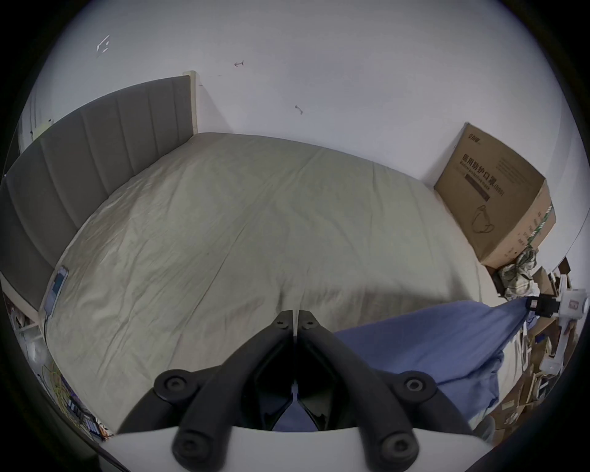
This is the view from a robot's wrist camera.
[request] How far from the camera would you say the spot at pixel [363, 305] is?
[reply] 11.5 inches.
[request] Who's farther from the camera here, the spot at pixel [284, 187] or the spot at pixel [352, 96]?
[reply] The spot at pixel [352, 96].
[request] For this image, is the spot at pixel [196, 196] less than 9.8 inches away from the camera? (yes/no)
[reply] No.
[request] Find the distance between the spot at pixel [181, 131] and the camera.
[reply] 25.9 inches.
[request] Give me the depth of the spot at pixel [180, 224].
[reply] 13.5 inches.
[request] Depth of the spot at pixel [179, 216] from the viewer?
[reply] 14.1 inches.
